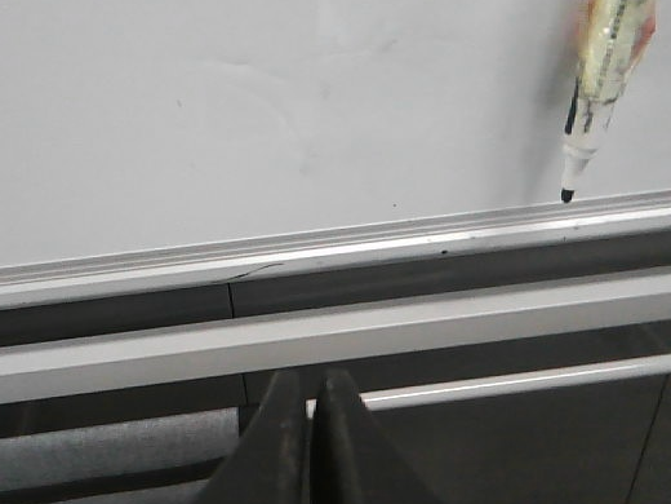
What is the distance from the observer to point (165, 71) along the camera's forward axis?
0.763ft

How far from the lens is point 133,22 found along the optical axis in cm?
22.2

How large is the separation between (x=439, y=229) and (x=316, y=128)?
0.246 feet

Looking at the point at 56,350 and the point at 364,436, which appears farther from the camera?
the point at 56,350

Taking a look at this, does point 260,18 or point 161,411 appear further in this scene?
point 161,411

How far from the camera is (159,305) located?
29.3 cm

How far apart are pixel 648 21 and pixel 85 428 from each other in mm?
312

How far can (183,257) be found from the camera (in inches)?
10.83

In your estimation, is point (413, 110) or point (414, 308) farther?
point (414, 308)

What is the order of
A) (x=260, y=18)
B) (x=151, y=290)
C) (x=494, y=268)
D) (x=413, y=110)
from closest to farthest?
(x=260, y=18) < (x=413, y=110) < (x=151, y=290) < (x=494, y=268)

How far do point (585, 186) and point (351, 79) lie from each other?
11.9 centimetres

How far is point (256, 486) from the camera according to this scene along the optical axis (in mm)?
76

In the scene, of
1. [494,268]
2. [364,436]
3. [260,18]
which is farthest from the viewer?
[494,268]

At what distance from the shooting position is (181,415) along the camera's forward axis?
33.4 centimetres

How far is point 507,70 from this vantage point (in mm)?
253

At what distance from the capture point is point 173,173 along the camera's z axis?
0.255 m

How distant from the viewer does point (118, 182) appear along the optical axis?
0.253 metres

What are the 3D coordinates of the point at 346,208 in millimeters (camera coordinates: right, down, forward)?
(5, -19, 275)

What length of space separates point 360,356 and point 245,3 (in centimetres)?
17.4

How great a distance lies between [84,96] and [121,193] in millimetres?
41

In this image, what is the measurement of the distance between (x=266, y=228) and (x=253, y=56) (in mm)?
74

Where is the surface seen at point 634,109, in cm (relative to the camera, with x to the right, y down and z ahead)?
(12.4, -5.9, 27.1)

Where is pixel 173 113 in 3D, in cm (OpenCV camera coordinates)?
(-6.2, -5.3, 24.1)
